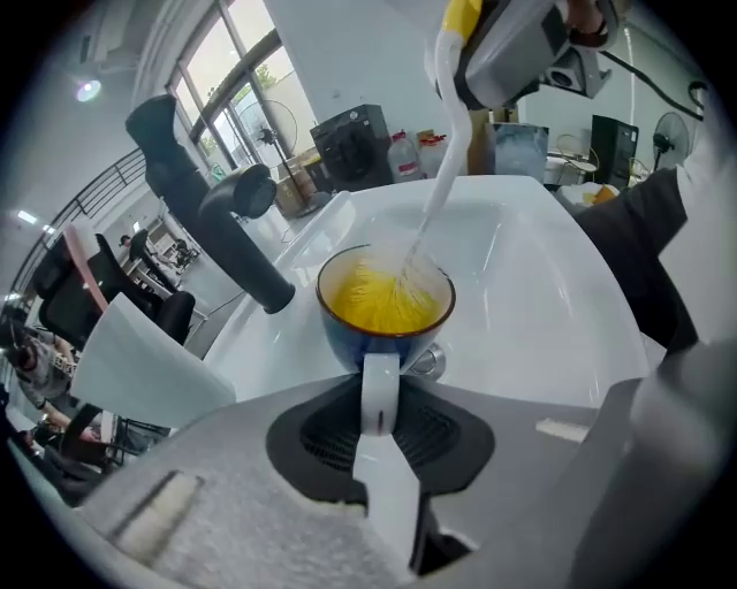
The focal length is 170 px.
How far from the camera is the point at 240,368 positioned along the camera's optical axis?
0.14 meters

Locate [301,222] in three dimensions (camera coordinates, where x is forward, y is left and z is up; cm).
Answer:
(192.9, 83.9, 80.5)

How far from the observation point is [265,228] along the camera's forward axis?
233.8 cm

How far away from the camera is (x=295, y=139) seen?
206.6 centimetres

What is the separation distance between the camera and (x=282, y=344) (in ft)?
0.49

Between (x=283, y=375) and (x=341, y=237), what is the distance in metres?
0.19

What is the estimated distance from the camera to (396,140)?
4.300 ft

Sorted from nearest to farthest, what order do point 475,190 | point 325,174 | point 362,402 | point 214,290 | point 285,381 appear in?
point 362,402 < point 285,381 < point 475,190 < point 214,290 < point 325,174

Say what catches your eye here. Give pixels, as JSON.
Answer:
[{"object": "blue cup", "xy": [386, 303]}, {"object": "white stem", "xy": [435, 194]}, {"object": "white sink basin", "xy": [541, 300]}]

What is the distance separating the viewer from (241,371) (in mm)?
136

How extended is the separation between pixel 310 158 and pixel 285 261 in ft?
8.69

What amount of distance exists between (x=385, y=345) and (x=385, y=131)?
195.6 centimetres

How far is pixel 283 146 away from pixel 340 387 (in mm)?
3470

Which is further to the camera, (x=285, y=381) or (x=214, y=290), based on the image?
(x=214, y=290)

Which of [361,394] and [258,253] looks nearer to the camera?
[361,394]

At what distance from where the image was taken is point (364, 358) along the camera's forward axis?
0.300 ft

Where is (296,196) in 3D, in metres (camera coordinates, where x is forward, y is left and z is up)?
(2.086, 1.009, 1.267)

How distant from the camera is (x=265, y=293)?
160 mm
